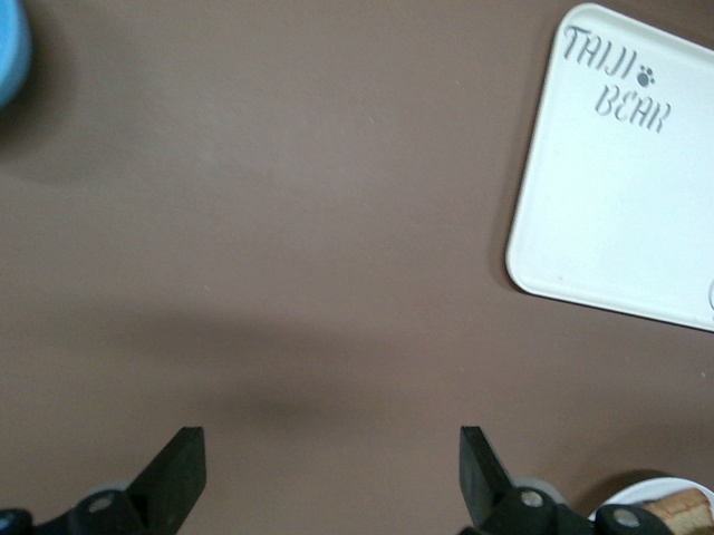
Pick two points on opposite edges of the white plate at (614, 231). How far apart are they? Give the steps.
Real size ~ 26.4 cm
Opposite edges: (606, 308), (663, 32)
Apparent size = sqrt((663 - 606)**2 + (308 - 32)**2) = 282 px
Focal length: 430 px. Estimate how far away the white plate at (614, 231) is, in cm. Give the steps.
Distance from the camera = focal length * real size / apparent size = 430 * 26.4 / 282 = 40.3 cm
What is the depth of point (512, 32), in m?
0.381
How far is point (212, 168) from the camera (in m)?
0.336
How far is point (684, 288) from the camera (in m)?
0.443
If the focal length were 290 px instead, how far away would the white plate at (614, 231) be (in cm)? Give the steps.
Distance from the camera = focal length * real size / apparent size = 290 * 26.4 / 282 = 27.1 cm
